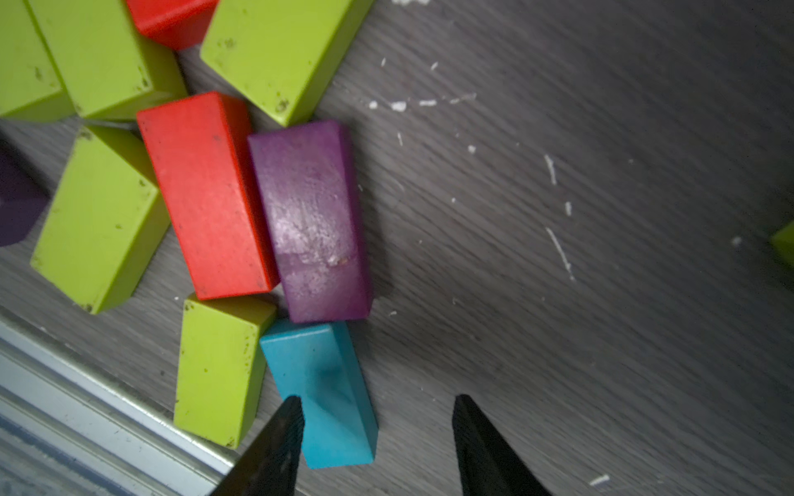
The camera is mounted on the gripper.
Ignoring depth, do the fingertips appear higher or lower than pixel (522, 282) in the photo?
Lower.
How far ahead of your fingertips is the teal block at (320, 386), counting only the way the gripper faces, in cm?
Approximately 0.9 centimeters.
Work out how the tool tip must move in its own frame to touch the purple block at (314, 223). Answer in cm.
2.2 centimeters to the left, 5.6 centimeters up, 1.9 centimeters forward.
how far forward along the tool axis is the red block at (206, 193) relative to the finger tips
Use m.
Approximately 0.023 meters.
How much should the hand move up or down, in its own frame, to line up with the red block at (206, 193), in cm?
6.4 centimeters up.
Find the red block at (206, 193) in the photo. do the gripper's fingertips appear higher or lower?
Lower.
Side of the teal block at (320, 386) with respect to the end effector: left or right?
Left.
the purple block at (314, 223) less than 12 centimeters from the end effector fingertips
Yes.
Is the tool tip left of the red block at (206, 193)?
No.
